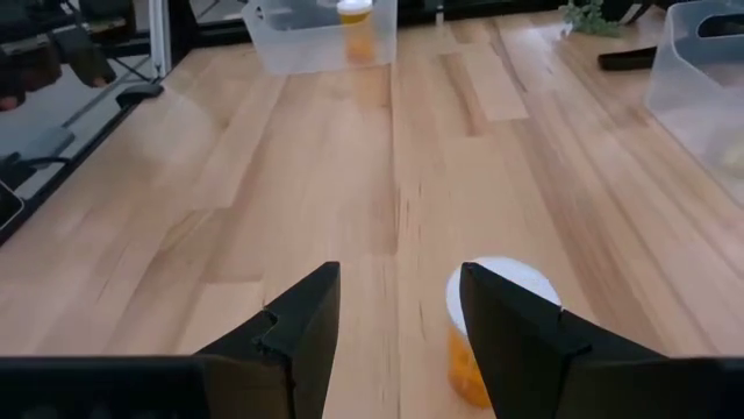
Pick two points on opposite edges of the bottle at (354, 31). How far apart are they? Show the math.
Actual span: about 3.9 cm
Endpoints: (344, 33), (375, 30)
Span in the image = sqrt((375 - 344)^2 + (33 - 30)^2) = 31 px
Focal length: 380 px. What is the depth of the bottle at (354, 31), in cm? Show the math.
Distance from the camera = focal length * actual span / span in the image = 380 * 3.9 / 31 = 47.8 cm
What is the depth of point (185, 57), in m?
0.61
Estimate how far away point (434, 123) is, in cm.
37.7
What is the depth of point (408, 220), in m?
0.28
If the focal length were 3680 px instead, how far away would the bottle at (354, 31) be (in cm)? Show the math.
Distance from the camera = focal length * actual span / span in the image = 3680 * 3.9 / 31 = 463.0 cm
